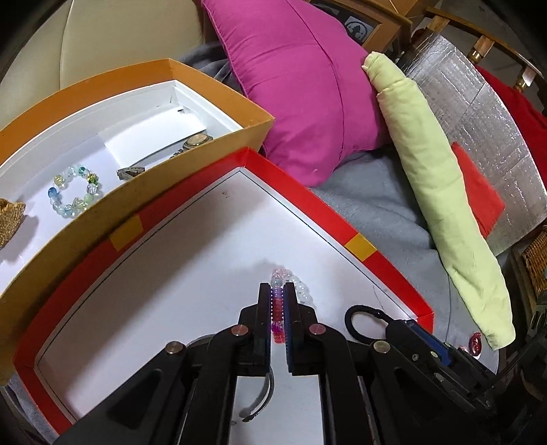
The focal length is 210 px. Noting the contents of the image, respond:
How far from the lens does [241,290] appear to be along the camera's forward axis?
138mm

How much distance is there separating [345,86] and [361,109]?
1.82 inches

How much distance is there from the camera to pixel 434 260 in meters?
0.301

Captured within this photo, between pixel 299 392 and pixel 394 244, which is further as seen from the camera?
pixel 394 244

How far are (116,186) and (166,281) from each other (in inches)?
3.66

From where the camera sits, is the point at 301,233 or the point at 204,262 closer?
the point at 204,262

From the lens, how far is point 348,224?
173 mm

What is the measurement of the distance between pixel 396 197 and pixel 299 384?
0.338 metres

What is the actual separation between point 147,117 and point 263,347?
24.2 cm

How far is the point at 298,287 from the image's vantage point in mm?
154

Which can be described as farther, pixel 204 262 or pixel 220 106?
pixel 220 106

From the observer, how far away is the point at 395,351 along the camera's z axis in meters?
0.060

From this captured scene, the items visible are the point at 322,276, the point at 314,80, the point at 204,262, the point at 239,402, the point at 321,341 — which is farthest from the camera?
the point at 314,80

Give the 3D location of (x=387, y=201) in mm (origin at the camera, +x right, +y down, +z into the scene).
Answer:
(188, -55, 304)

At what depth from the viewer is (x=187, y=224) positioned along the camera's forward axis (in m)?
0.148

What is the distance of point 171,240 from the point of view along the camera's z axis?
5.40 inches

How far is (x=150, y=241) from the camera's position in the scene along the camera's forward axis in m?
0.130

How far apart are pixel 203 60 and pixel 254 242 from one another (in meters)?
0.316

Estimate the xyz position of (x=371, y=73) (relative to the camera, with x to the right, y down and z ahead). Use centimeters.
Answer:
(15.1, -24.6, 22.4)

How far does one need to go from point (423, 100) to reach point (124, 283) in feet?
1.359

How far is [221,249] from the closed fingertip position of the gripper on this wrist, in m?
0.048

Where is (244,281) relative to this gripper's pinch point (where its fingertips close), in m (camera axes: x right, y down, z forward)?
(-0.019, -0.002, 0.012)

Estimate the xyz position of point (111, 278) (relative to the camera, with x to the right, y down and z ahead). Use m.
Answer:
(-0.107, 0.029, 0.106)

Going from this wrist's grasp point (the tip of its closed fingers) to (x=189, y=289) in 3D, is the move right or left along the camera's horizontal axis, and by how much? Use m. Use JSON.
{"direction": "left", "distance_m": 0.054}

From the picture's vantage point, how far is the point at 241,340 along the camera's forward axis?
0.072 metres

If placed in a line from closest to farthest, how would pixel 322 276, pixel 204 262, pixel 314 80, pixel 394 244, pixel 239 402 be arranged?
pixel 239 402, pixel 204 262, pixel 322 276, pixel 314 80, pixel 394 244

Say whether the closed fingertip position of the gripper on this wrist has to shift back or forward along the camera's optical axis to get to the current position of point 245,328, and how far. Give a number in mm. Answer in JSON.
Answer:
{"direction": "back", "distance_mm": 51}
